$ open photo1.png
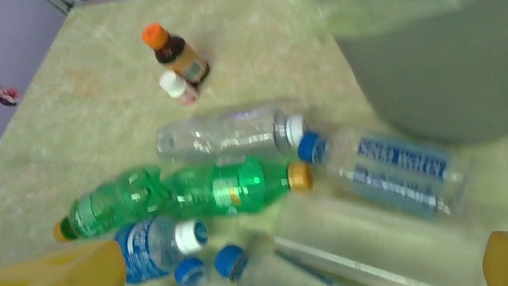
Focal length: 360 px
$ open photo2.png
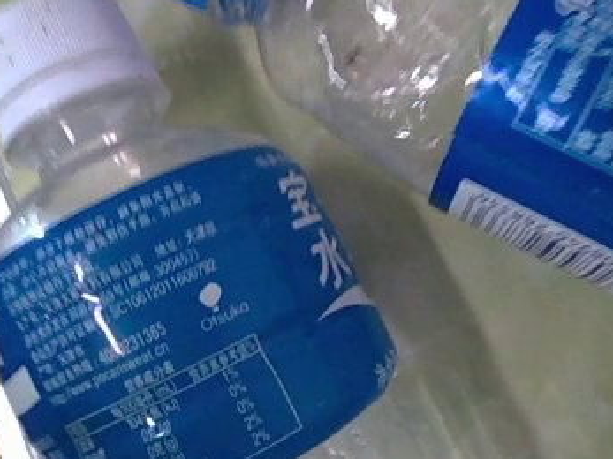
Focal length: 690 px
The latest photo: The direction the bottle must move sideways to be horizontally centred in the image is left.
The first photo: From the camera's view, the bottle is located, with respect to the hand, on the left.
